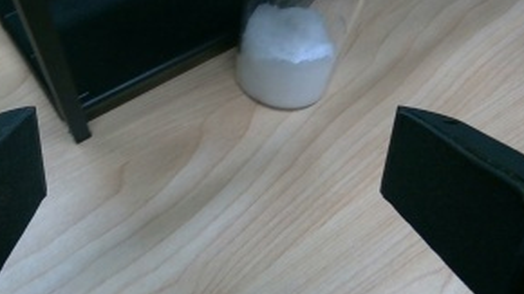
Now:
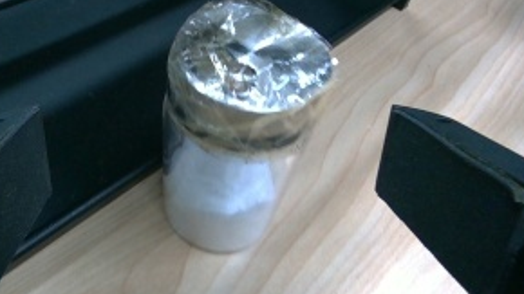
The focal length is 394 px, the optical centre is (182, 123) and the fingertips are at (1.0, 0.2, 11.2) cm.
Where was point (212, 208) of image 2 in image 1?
[281, 55]
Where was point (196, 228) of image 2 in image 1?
[264, 81]
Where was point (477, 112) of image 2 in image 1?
out of view
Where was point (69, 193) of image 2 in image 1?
[158, 54]
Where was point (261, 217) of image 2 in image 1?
[322, 71]
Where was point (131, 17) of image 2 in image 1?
out of view
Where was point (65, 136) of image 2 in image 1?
[151, 15]
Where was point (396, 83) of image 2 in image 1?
out of view
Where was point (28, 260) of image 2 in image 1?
[123, 103]
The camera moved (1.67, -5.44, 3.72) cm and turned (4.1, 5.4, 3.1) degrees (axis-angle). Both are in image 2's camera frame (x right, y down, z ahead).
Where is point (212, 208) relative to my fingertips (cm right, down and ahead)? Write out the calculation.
In image 1: (281, 55)
Lens distortion: small
With the camera's turn undone = (281, 55) rotated by (-4.1, -5.4, -3.1) degrees = (239, 81)
Shift in y = 81 - 208 = -127 px
Pixels from centre = 81 - 123 = -42 px
Depth = (focal length * move down - pixels from centre * move ahead) / shift = (394 * (-5.44) - (-42) * 3.72) / (-127) = (-2143.36 - (-156.24)) / (-127) = -1987.12 / (-127) = 15.6 cm
Right of the camera = (x - centre x) * depth / focal length = (212 - 182) * 15.6 / 394 = 1.2 cm
Down from the camera = (y - centre y) * depth / focal length = (208 - 123) * 15.6 / 394 = 3.4 cm
Offset = (right, down, depth) - fingertips = (1.2, 3.4, 15.6) - (1.0, 0.2, 11.2) = (0.2, 3.2, 4.4) cm
Between the fingers? no
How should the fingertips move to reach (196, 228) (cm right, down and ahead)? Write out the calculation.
In image 1: (264, 81)
Lens distortion: small
With the camera's turn undone = (264, 81) rotated by (-4.1, -5.4, -3.1) degrees = (224, 106)
Shift in y = 106 - 228 = -122 px
Pixels from centre = 106 - 123 = -17 px
Depth = (focal length * move down - pixels from centre * move ahead) / shift = (394 * (-5.44) - (-17) * 3.72) / (-122) = (-2143.36 - (-63.24)) / (-122) = -2080.12 / (-122) = 17.1 cm
Right of the camera = (x - centre x) * depth / focal length = (196 - 182) * 17.1 / 394 = 0.6 cm
Down from the camera = (y - centre y) * depth / focal length = (228 - 123) * 17.1 / 394 = 4.6 cm
Offset = (right, down, depth) - fingertips = (0.6, 4.6, 17.1) - (1.0, 0.2, 11.2) = (-0.4, 4.4, 5.9) cm
Between the fingers? no
